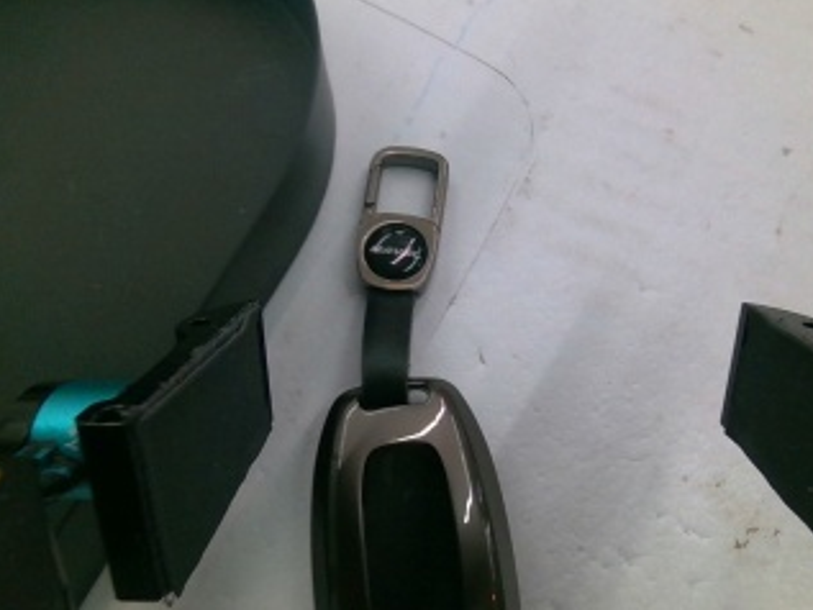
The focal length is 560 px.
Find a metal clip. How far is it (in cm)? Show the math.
Position in the image: (403, 206)
Opposite edges: (364, 211), (440, 225)
Size in the image = √((440 − 364)² + (225 − 211)²) = 77 px
Physical size ≈ 2.1 cm
Distance = focal length × physical size ÷ size in the image = 560 × 2.1 ÷ 77 = 15.3 cm
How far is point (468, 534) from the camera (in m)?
0.111
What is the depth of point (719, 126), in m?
0.167
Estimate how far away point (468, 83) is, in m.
0.167
